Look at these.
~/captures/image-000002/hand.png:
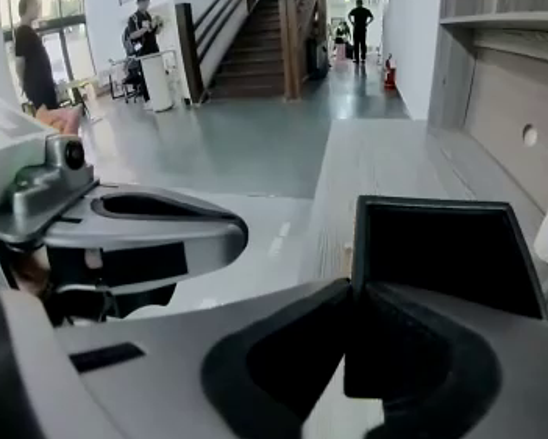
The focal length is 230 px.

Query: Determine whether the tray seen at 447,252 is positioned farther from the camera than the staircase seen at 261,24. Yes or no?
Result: No.
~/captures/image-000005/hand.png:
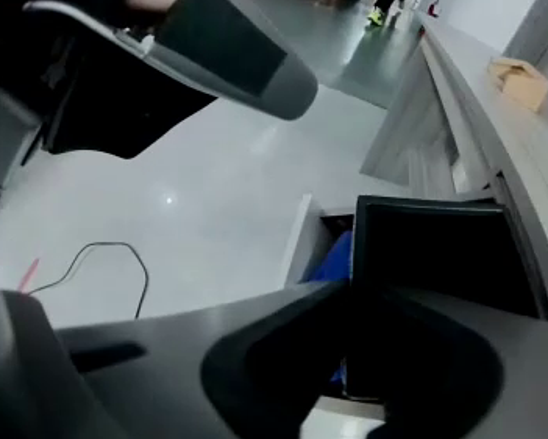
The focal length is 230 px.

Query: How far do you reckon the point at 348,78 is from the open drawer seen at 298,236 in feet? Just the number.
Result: 4
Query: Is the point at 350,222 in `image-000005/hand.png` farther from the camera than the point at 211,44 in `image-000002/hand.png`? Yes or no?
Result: No.
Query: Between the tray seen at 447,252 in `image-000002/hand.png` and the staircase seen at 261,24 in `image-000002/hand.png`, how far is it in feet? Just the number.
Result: 14
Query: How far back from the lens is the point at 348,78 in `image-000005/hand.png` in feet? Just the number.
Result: 3
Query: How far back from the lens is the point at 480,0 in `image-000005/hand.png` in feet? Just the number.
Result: 2
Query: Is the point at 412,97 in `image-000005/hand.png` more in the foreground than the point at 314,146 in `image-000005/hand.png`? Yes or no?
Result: Yes.
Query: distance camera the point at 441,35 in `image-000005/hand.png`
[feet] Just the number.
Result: 1
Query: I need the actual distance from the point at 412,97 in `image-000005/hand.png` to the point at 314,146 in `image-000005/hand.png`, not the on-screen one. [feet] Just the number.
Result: 2
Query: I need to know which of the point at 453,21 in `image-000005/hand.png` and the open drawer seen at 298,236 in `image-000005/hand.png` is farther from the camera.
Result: point at 453,21 in `image-000005/hand.png`
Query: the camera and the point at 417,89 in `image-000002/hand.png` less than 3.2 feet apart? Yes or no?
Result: No.
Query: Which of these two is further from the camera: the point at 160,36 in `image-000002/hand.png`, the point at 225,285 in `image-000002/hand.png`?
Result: point at 160,36 in `image-000002/hand.png`
